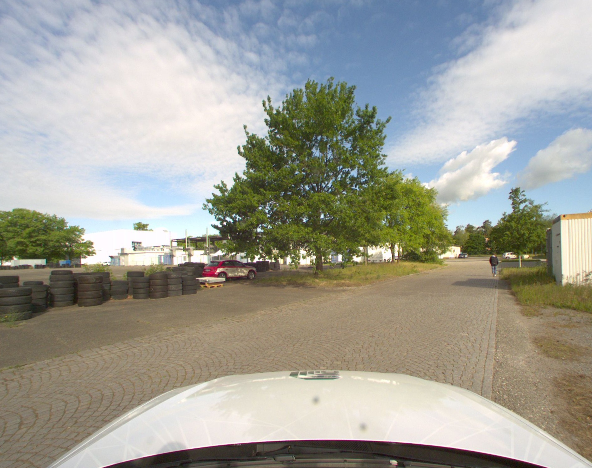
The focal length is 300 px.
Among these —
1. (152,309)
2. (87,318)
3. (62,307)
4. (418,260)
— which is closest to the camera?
(87,318)

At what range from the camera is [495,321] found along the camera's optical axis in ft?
20.8

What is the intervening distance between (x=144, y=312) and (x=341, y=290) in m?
8.53

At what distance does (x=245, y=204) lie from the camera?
15.3 metres

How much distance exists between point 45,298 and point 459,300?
1301 centimetres

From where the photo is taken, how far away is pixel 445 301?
9.50m

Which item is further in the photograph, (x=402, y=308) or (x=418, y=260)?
(x=418, y=260)

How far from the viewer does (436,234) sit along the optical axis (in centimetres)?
3951

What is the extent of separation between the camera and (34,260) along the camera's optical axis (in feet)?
263

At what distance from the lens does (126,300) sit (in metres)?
11.6

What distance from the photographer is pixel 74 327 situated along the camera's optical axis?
6.83 metres

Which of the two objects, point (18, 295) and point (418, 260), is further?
point (418, 260)

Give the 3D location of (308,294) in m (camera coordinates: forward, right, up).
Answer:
(12.49, 0.54, -2.52)

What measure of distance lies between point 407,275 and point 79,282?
19838 millimetres

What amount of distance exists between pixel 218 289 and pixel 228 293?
2.47 m

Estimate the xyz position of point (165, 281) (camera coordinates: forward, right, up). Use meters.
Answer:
(12.76, -5.40, -1.96)

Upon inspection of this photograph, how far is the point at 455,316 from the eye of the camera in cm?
709

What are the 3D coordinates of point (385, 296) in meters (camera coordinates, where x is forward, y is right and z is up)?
(11.20, 3.43, -2.36)

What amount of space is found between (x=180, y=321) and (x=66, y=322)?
264 centimetres

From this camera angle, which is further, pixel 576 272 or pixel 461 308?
pixel 576 272

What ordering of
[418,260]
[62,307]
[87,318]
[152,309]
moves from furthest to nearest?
1. [418,260]
2. [62,307]
3. [152,309]
4. [87,318]

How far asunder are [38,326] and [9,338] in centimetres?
113

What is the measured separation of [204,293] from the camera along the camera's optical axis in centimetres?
1373
